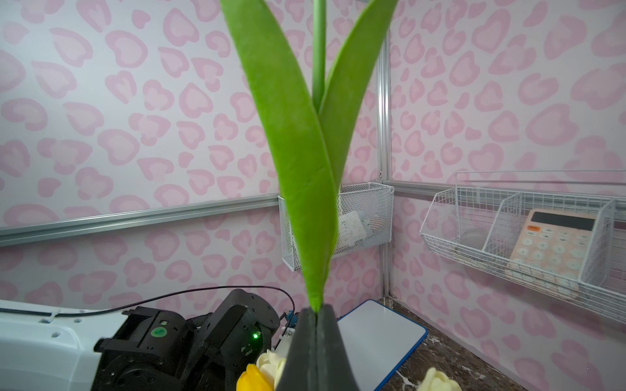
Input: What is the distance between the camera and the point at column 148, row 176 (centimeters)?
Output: 50.6
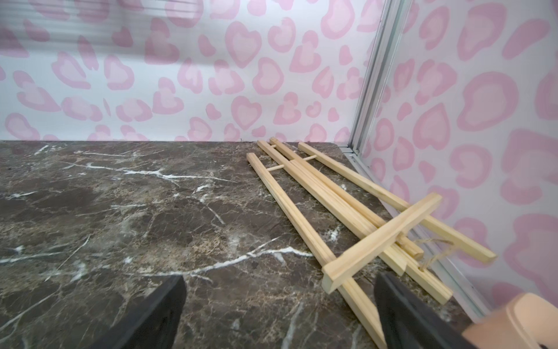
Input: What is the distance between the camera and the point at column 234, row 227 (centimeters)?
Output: 26.1
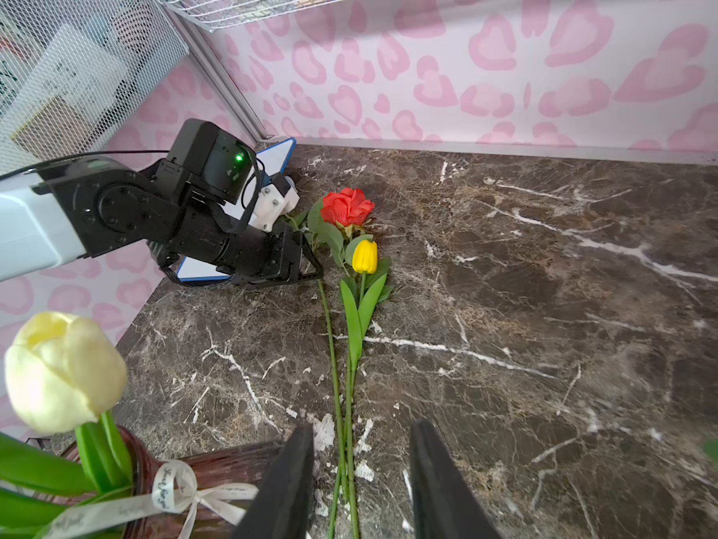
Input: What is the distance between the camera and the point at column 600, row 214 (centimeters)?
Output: 36.2
